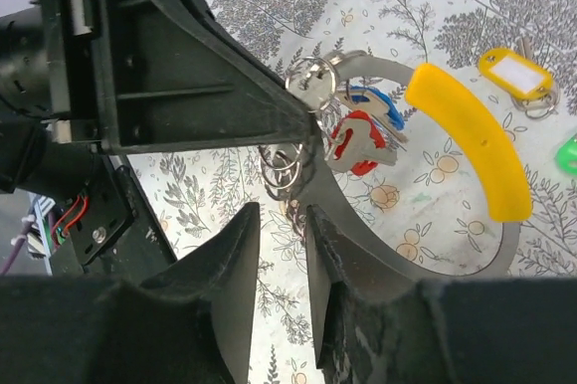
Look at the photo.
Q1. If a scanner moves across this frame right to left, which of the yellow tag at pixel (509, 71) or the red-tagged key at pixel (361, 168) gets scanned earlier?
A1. the yellow tag

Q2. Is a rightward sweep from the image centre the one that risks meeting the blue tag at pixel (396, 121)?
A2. yes

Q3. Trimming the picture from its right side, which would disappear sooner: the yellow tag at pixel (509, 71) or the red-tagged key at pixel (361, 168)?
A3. the yellow tag

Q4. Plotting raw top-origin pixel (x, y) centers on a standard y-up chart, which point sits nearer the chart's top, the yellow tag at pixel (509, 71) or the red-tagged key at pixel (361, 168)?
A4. the red-tagged key

